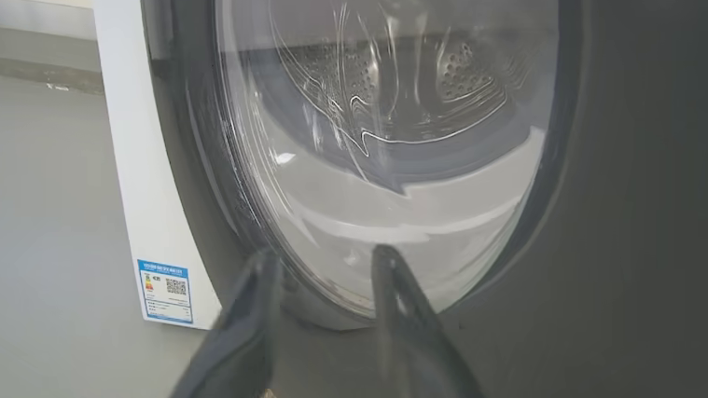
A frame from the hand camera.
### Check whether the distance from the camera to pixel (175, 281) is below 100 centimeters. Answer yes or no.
Yes

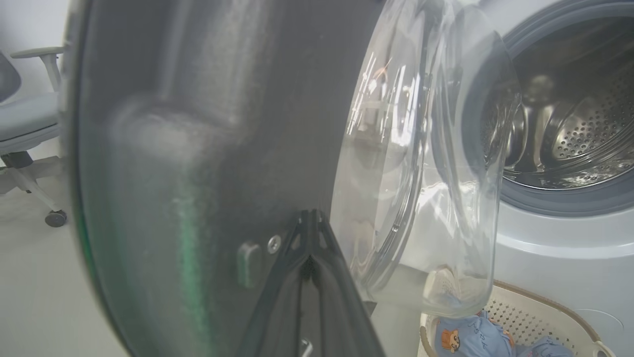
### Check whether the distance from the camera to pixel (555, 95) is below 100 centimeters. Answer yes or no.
Yes

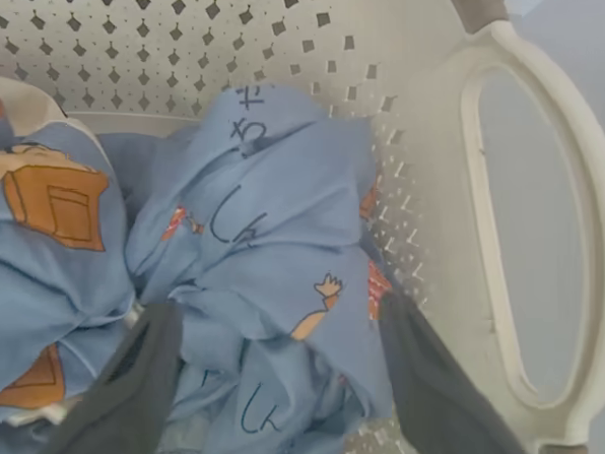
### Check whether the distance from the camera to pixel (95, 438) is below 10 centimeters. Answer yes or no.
Yes

